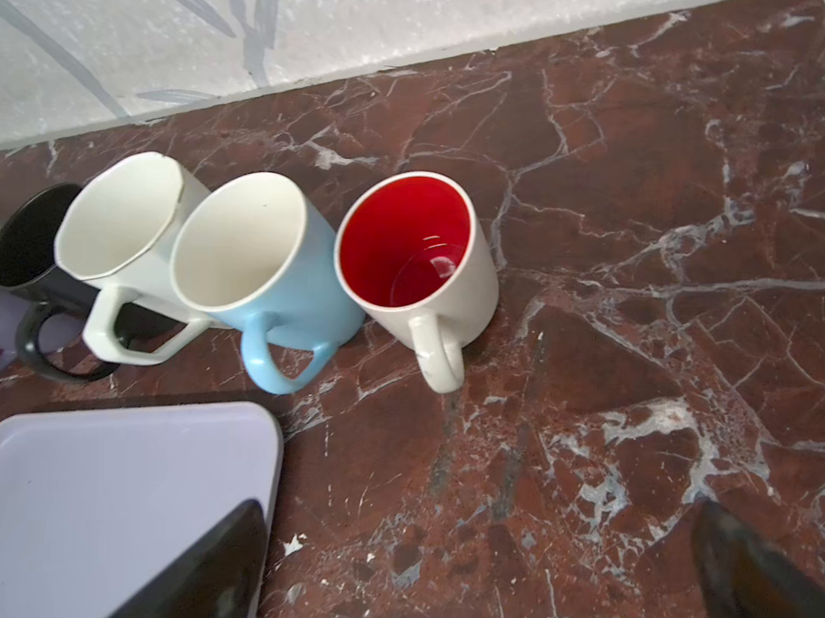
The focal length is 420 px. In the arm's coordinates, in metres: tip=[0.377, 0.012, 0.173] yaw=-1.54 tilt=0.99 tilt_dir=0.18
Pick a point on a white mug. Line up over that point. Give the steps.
White mug: at (411, 252)
Where the gripper would land: (544, 527)
Offset right in the image ≈ -0.079 m
Offset up in the image ≈ 0.160 m
Image right, in the arm's axes = (cos(yaw), sin(yaw)) = (cos(-1.54), sin(-1.54)) = (0.031, -1.000)
Image up, in the arm's axes = (-sin(yaw), cos(yaw)) = (1.000, 0.031)
Move = offset right · image right + offset up · image up = -0.079 · (0.031, -1.000) + 0.160 · (1.000, 0.031) = (0.158, 0.084) m
New position = tip + move = (0.377, 0.012) + (0.158, 0.084) = (0.535, 0.096) m
Distance to move = √(0.158² + 0.084²) = 0.179 m
Lined up to begin with (within 0.02 m)? 0.179 ≥ 0.02, so no
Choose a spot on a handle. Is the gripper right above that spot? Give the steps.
Handle: at (436, 348)
Where the gripper would land: (544, 527)
Offset right in the image ≈ -0.045 m
Offset up in the image ≈ 0.076 m
Image right, in the arm's axes = (cos(yaw), sin(yaw)) = (cos(-1.54), sin(-1.54)) = (0.031, -1.000)
Image up, in the arm's axes = (-sin(yaw), cos(yaw)) = (1.000, 0.031)
Move = offset right · image right + offset up · image up = -0.045 · (0.031, -1.000) + 0.076 · (1.000, 0.031) = (0.075, 0.047) m
New position = tip + move = (0.377, 0.012) + (0.075, 0.047) = (0.452, 0.059) m
Distance to move = √(0.075² + 0.047²) = 0.089 m
Lined up (within 0.02 m)? 0.089 ≥ 0.02, so no
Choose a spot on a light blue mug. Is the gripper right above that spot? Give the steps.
Light blue mug: at (252, 257)
Where the gripper would land: (544, 527)
Offset right in the image ≈ -0.172 m
Offset up in the image ≈ 0.143 m
Image right, in the arm's axes = (cos(yaw), sin(yaw)) = (cos(-1.54), sin(-1.54)) = (0.031, -1.000)
Image up, in the arm's axes = (-sin(yaw), cos(yaw)) = (1.000, 0.031)
Move = offset right · image right + offset up · image up = -0.172 · (0.031, -1.000) + 0.143 · (1.000, 0.031) = (0.138, 0.176) m
New position = tip + move = (0.377, 0.012) + (0.138, 0.176) = (0.515, 0.188) m
Distance to move = √(0.138² + 0.176²) = 0.224 m
Lined up (within 0.02 m)? 0.224 ≥ 0.02, so no
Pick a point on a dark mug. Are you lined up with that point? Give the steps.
Dark mug: at (21, 267)
Where the gripper would land: (544, 527)
Offset right in the image ≈ -0.352 m
Offset up in the image ≈ 0.150 m
Image right, in the arm's axes = (cos(yaw), sin(yaw)) = (cos(-1.54), sin(-1.54)) = (0.031, -1.000)
Image up, in the arm's axes = (-sin(yaw), cos(yaw)) = (1.000, 0.031)
Move = offset right · image right + offset up · image up = -0.352 · (0.031, -1.000) + 0.150 · (1.000, 0.031) = (0.139, 0.357) m
New position = tip + move = (0.377, 0.012) + (0.139, 0.357) = (0.516, 0.369) m
Distance to move = √(0.139² + 0.357²) = 0.383 m
Lined up (within 0.02 m)? 0.383 ≥ 0.02, so no
